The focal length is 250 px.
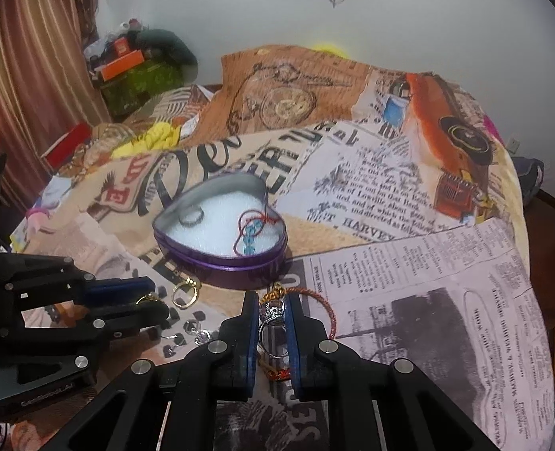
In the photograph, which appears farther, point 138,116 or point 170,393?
point 138,116

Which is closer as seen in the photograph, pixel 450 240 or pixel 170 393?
pixel 170 393

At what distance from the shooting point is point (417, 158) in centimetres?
32.8

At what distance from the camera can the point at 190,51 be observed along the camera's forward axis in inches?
50.34

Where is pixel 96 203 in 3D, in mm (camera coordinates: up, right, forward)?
(33, -242, 263)

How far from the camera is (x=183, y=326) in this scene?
0.14m

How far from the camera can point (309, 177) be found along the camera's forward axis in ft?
0.84

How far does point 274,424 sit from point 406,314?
0.367 feet

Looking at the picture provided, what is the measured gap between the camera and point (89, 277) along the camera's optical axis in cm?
12.5

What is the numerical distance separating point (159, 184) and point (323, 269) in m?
0.23

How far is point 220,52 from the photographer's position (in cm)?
128.4

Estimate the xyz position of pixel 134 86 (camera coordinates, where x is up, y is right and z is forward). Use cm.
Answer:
(88.3, -87.1, 115.7)

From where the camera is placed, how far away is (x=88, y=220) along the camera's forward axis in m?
0.23

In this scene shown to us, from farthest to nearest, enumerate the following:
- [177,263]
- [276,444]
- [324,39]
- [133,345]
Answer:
[324,39]
[177,263]
[133,345]
[276,444]

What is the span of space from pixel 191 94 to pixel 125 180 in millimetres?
801

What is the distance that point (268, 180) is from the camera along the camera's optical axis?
10.23 inches

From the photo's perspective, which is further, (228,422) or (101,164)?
(101,164)

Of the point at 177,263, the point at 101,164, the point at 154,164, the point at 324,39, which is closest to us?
the point at 177,263

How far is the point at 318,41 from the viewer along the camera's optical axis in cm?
106.1

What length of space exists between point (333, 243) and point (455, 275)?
0.11 meters

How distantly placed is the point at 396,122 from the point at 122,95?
5.345ft

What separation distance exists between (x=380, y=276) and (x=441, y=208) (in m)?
0.12

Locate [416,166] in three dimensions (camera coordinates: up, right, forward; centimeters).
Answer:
(7.3, 16.7, 25.6)
